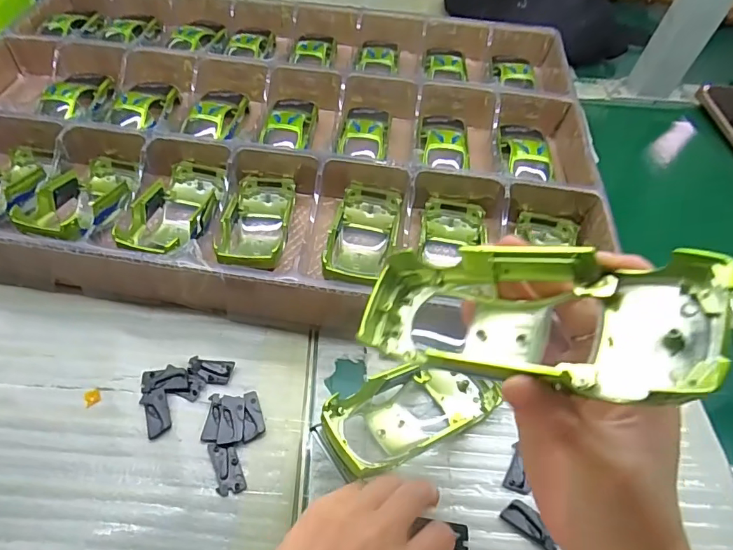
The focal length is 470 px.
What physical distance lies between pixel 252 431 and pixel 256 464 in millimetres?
22

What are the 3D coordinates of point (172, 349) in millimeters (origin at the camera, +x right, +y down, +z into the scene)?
(-148, 56, 333)

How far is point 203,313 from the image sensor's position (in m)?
0.358

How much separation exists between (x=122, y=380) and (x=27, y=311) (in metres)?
0.110

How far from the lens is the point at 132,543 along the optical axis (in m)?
0.243

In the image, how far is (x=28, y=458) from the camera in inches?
10.59

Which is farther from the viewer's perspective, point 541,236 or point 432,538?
point 541,236

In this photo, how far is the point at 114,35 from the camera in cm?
57.9

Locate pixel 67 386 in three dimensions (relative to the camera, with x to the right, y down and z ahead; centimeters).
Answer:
(-21.7, 8.1, 30.6)

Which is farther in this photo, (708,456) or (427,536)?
(708,456)

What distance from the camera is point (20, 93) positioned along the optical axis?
0.532 metres

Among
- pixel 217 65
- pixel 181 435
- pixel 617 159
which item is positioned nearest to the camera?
pixel 181 435

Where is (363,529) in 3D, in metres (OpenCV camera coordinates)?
(-0.003, 0.123, 0.216)

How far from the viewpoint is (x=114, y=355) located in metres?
0.328

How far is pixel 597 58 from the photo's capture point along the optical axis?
0.710 meters

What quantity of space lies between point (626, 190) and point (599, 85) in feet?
0.672

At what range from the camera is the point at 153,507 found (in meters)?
0.259

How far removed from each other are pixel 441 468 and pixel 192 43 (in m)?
0.557

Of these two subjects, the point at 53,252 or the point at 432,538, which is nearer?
the point at 432,538

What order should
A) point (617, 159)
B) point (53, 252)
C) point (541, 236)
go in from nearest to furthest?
point (53, 252)
point (541, 236)
point (617, 159)

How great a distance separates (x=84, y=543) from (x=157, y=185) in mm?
288

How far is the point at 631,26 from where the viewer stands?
691 millimetres

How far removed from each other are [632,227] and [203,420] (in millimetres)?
781
